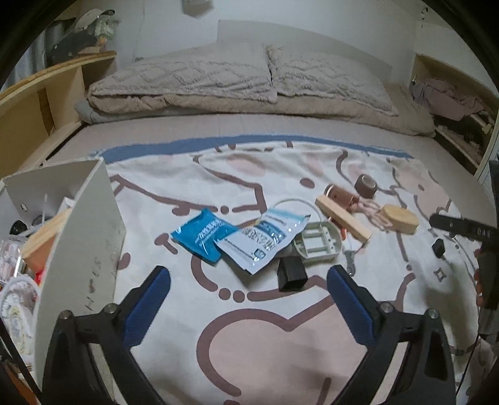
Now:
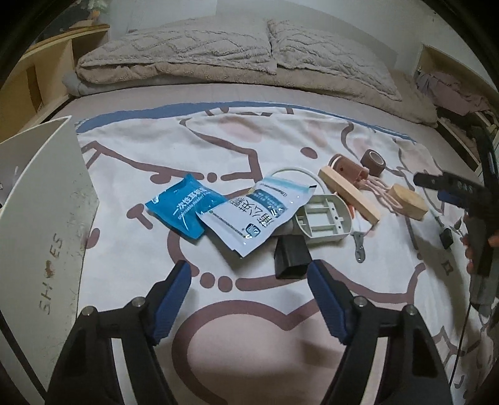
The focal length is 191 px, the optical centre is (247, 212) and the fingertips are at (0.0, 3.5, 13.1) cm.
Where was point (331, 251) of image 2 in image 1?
[325, 267]
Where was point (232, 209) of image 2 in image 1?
[242, 237]
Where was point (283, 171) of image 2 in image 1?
[285, 201]
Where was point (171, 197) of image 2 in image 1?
[192, 228]
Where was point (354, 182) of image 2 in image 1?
[347, 206]
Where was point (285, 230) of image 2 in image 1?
[285, 252]
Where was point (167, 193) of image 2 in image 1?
[188, 225]
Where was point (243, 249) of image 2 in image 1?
[252, 268]
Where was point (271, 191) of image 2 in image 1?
[273, 222]
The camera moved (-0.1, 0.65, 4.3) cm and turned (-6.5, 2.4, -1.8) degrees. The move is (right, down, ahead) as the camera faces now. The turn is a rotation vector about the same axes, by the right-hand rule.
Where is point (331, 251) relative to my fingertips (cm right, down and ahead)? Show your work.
Match in image 1: (325, 267)
Lens distortion: small
Without the rotation = (325, 267) rotated by (6.5, -2.4, 1.8) degrees = (313, 246)
Parallax in x = 313 − 331 = -18 px
Pixels from centre = 313 − 247 = 66 px
Depth = (focal length × move right − pixels from centre × move ahead) / parallax = (191 × (-0.1) − 66 × 4.3) / (-18) = (-19.1 − 283.8) / (-18) = -302.9 / (-18) = 16.8 cm
Right of the camera ≈ 8.0 cm
Down from the camera ≈ 3.7 cm
Offset = (right, down, depth) − fingertips = (8.0, 3.7, 16.8) − (0.0, 3.5, 13.1) = (8.0, 0.2, 3.7) cm
Is that point where the fingertips would close? no
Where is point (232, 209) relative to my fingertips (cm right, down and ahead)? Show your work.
Match in image 1: (242, 237)
Lens distortion: small
Without the rotation = (242, 237) rotated by (6.5, -2.4, 1.8) degrees = (234, 215)
Parallax in y = 215 − 209 = 6 px, too small to triangulate
Estimated depth ≈ 16.7 cm
Right of the camera = (x − centre x) × depth / focal length = (232 − 247) × 16.7 / 191 = -1.3 cm
Down from the camera = (y − centre y) × depth / focal length = (209 − 212) × 16.7 / 191 = -0.3 cm
Offset = (right, down, depth) − fingertips = (-1.3, -0.3, 16.7) − (0.0, 3.5, 13.1) = (-1.3, -3.8, 3.6) cm
Is that point where the fingertips would close? no
